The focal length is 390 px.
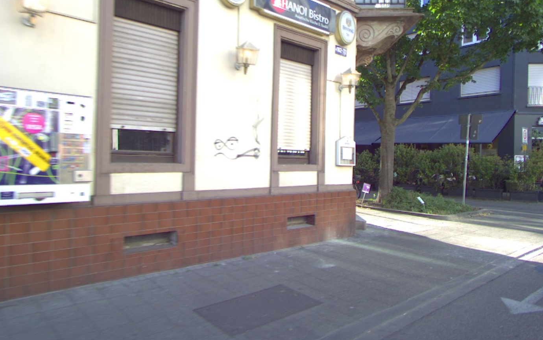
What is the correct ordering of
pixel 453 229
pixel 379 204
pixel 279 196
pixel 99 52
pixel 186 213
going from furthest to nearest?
pixel 379 204
pixel 453 229
pixel 279 196
pixel 186 213
pixel 99 52

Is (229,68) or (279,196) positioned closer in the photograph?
(229,68)

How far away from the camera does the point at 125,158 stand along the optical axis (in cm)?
468

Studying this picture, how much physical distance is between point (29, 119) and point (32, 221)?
1004mm

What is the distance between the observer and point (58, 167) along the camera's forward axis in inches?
144

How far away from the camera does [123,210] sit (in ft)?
14.4

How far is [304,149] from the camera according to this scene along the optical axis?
7.20 metres

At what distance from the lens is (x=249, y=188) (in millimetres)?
5831

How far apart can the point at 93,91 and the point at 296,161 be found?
11.8 ft

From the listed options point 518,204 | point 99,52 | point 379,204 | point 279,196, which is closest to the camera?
point 99,52

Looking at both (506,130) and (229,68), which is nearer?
(229,68)

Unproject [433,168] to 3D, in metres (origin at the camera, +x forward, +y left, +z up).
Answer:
(19.26, -7.66, 0.08)

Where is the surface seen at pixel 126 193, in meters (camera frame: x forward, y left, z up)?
(4.53, 1.73, -0.26)

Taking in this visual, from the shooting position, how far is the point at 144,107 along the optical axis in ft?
15.8

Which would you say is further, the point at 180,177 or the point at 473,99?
the point at 473,99

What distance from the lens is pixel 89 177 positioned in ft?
14.0

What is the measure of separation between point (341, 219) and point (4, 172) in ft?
17.9

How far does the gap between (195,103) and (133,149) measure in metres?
1.00

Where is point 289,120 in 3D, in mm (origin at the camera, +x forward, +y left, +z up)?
(6633, -284, 801)

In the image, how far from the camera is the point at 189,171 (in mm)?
5091

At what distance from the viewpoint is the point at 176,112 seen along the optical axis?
5144 mm

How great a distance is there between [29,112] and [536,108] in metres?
23.2

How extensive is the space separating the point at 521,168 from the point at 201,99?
16101mm
